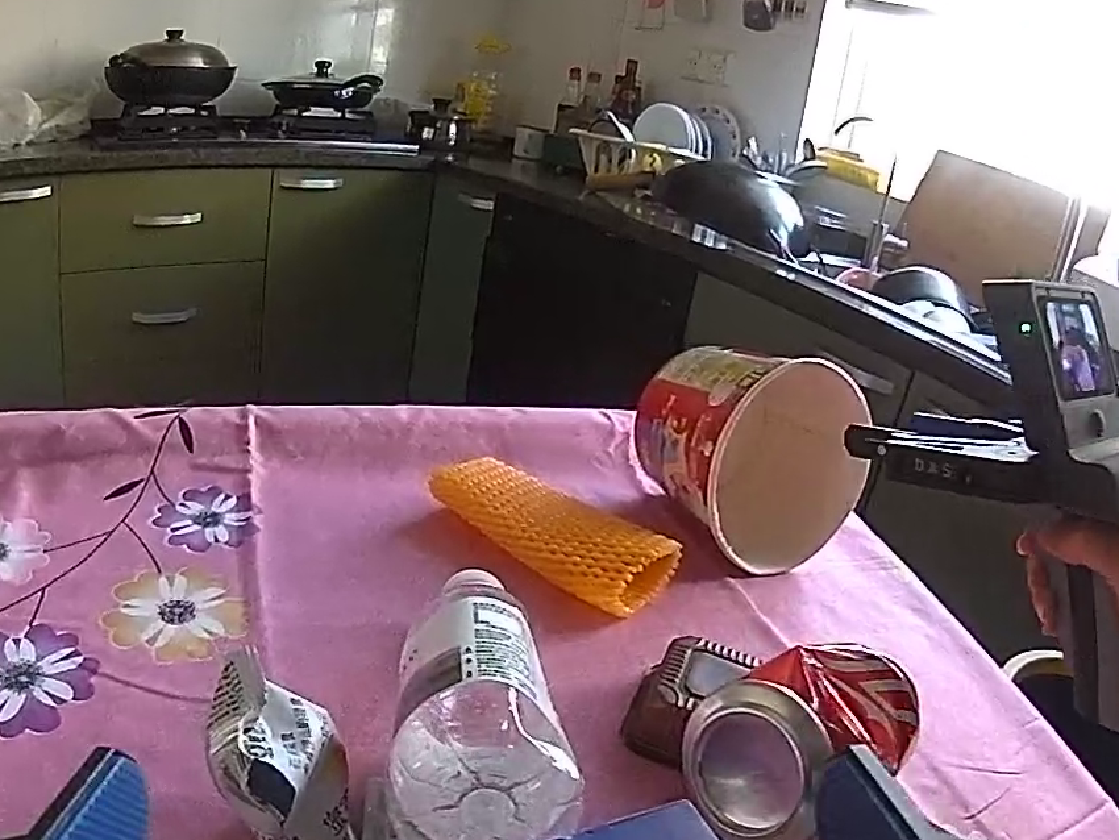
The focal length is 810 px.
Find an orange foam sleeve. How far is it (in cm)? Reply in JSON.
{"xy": [615, 564], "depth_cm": 41.4}
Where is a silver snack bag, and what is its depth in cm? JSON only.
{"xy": [278, 760], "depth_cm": 22.8}
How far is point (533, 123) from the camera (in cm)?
208.7
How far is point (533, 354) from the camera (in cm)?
157.4
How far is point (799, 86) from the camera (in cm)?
148.4
